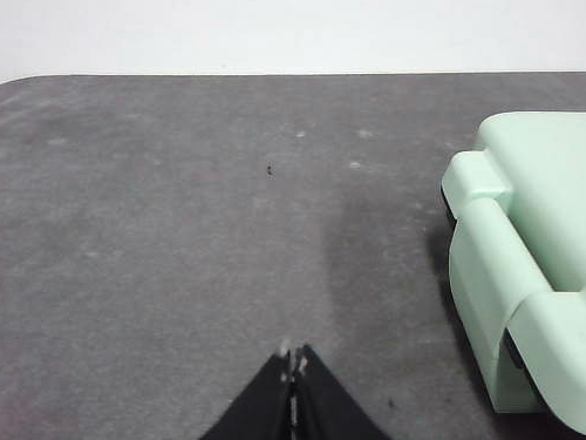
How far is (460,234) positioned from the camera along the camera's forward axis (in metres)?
0.27

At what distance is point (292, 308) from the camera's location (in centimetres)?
31.2

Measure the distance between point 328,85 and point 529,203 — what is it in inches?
17.25

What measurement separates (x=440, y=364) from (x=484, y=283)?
6.1 centimetres

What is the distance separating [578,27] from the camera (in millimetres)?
674

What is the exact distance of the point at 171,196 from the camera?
1.395ft

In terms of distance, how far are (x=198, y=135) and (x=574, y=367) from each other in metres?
0.42

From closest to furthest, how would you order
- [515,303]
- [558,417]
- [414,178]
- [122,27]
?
[558,417] → [515,303] → [414,178] → [122,27]

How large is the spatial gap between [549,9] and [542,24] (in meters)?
0.02

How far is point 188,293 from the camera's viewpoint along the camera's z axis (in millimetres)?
323

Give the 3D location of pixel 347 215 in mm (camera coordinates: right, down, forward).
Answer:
(41, -3, 399)

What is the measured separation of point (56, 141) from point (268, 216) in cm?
25.3

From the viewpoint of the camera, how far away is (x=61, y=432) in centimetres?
24.2

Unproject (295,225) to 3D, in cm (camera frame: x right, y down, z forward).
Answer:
(0.2, 0.4, 38.7)

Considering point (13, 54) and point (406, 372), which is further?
point (13, 54)

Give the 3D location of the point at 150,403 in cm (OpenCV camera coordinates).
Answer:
(-6.9, 8.8, 25.5)

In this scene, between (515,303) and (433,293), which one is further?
(433,293)

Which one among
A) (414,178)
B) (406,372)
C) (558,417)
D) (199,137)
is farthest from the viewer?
(199,137)

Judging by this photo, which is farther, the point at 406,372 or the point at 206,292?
the point at 206,292

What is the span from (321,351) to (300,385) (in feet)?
0.60

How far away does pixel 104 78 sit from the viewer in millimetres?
692

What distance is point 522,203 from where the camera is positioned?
25.7 cm

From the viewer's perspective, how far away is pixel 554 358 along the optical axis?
18.0 cm
